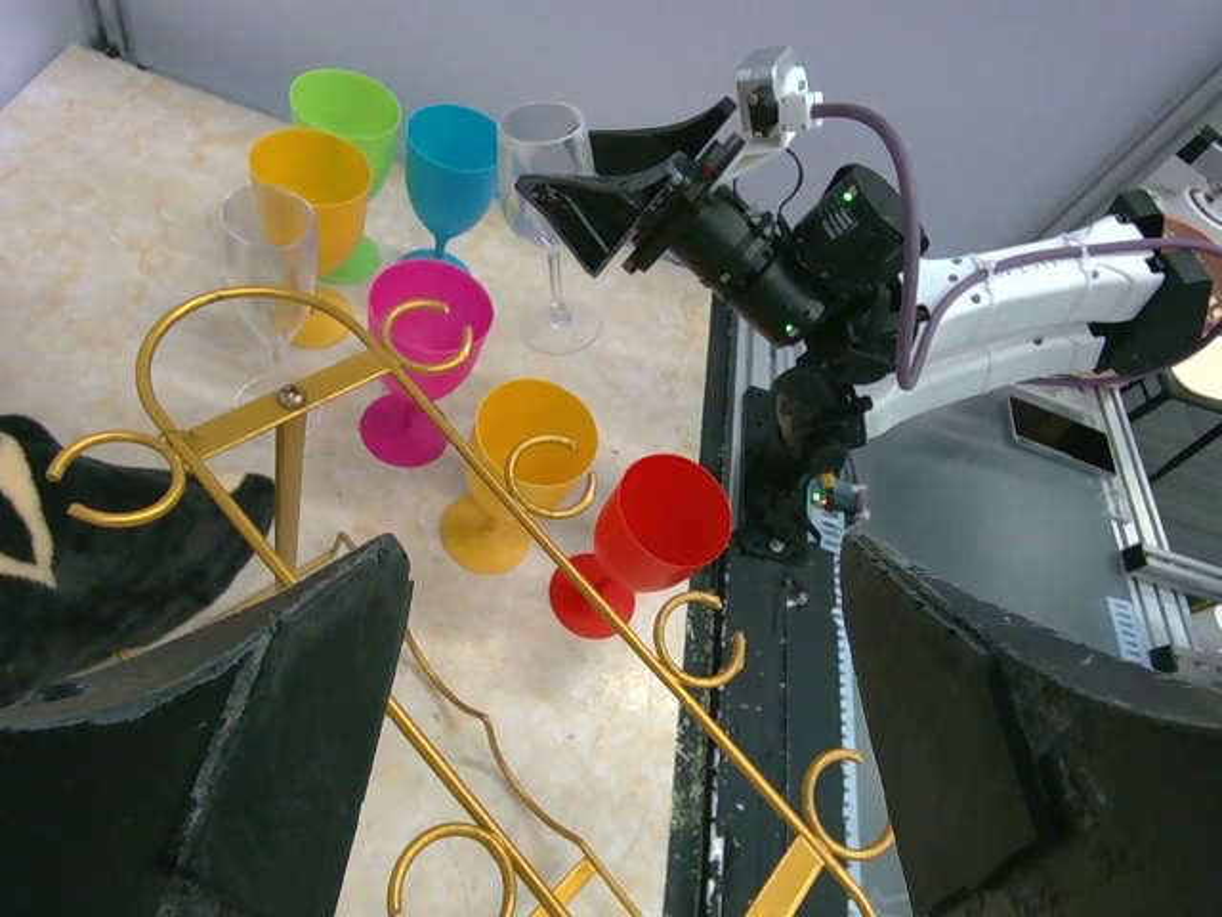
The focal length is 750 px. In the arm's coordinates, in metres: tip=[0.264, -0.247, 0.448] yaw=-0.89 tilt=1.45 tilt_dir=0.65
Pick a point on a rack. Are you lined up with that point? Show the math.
Rack: pixel (281, 411)
Going straight down, the gripper lands at: (458, 827)
Error right in the image ≈ -0.097 m
Error up in the image ≈ 0.086 m
Image right, in the arm's axes = (cos(yaw), sin(yaw)) = (cos(-0.89), sin(-0.89)) = (0.629, -0.777)
Image up, in the arm's axes = (-sin(yaw), cos(yaw)) = (0.777, 0.629)
Move = error right × image right + error up × image up = -0.097 × (0.629, -0.777) + 0.086 × (0.777, 0.629) = (0.006, 0.129) m
Target = tip + move = (0.264, -0.247) + (0.006, 0.129) = (0.270, -0.118) m
Distance to move = √(0.006² + 0.129²) = 0.129 m
Lined up (within 0.02 m)? 0.129 ≥ 0.02, so no
